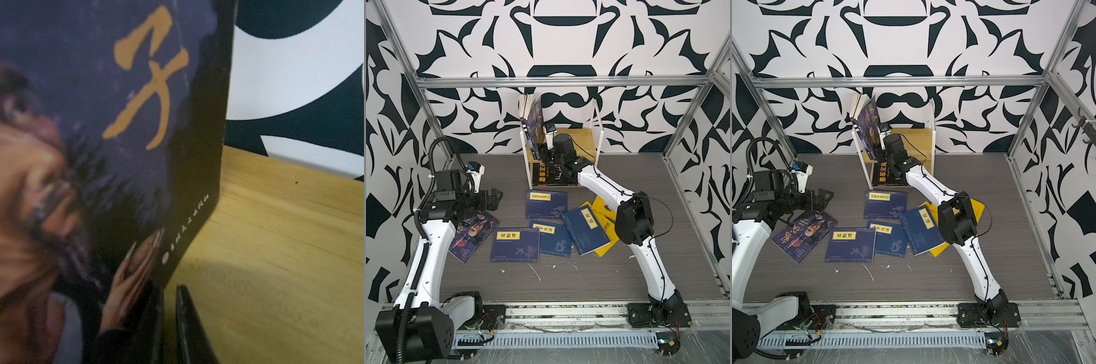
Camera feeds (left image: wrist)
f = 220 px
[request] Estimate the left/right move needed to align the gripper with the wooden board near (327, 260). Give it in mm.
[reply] right: 82 mm
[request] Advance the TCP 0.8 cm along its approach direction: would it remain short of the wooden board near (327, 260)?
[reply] yep
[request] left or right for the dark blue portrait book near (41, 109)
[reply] left
